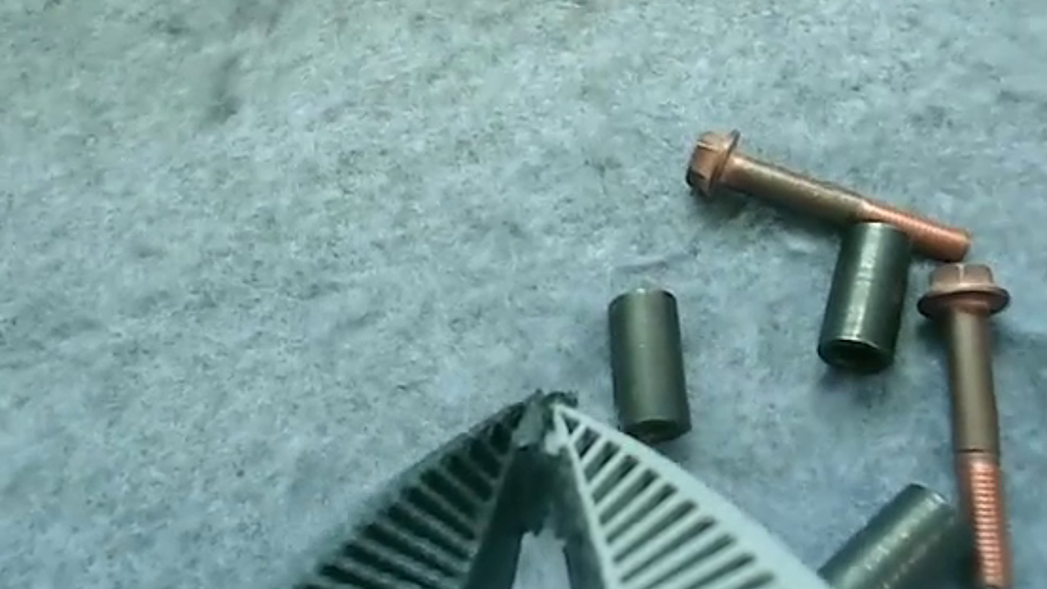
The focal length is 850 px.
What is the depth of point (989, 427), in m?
0.195
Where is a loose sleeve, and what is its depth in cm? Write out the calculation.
Position in the image: (651, 363)
Edges: (612, 370), (683, 362)
Apparent span = √((683 - 612)² + (370 - 362)²) = 71 px
Actual span ≈ 1.7 cm
Distance = focal length × actual span / apparent span = 850 × 1.7 / 71 = 20.4 cm
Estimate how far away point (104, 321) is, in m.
0.241
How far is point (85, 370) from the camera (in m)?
0.235
